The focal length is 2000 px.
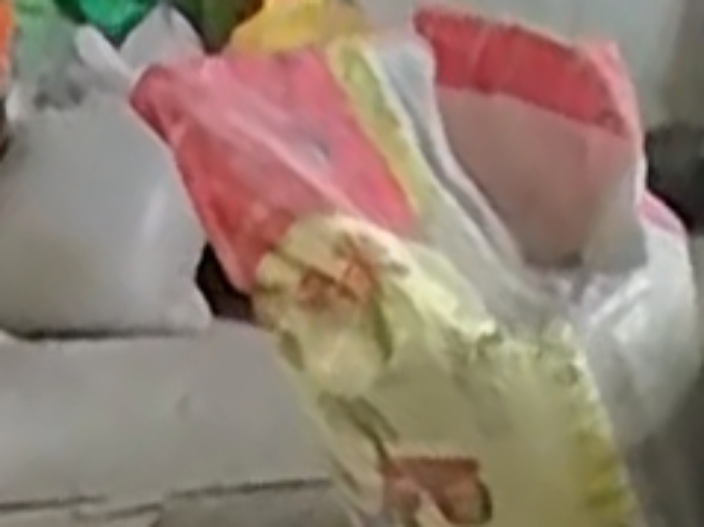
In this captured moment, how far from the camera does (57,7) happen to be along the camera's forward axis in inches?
112.24

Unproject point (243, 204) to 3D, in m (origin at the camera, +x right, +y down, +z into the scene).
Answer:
(-0.077, -0.041, 1.413)

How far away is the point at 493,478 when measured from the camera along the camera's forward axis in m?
1.31

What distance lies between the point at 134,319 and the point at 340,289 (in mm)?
1297

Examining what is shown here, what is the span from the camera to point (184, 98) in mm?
1476

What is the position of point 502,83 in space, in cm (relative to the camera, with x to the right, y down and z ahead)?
(11.5, -13.7, 153.3)

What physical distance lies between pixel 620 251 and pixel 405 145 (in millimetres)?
210

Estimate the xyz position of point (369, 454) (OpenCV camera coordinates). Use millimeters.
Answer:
(12, 130, 1353)

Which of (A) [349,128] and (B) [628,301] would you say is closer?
(B) [628,301]

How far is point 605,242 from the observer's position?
1.38 meters

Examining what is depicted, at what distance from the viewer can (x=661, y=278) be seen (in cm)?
135.1

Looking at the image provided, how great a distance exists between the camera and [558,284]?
52.23 inches

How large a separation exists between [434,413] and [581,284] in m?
0.13

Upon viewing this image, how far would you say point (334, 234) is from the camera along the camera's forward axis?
1.36 m

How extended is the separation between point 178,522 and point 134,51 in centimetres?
95.9

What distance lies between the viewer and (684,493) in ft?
4.33

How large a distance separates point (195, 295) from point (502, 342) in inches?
52.12

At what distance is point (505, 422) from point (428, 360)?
0.06 m

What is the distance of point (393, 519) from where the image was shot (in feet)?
4.54
